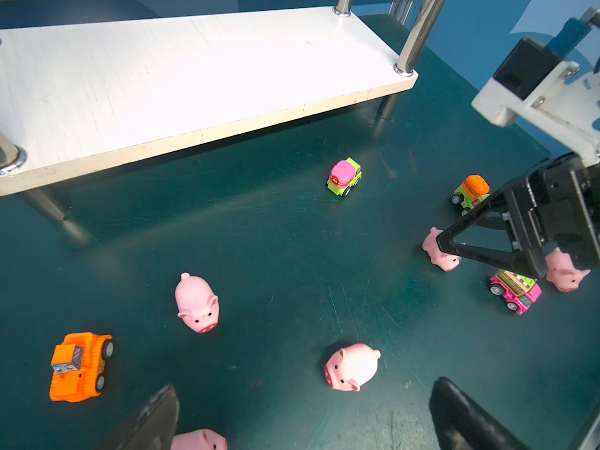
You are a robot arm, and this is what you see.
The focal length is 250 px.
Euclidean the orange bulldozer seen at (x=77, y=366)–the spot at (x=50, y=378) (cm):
4.1
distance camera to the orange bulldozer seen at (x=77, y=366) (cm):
17.1
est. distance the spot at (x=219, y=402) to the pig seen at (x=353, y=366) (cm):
11.3
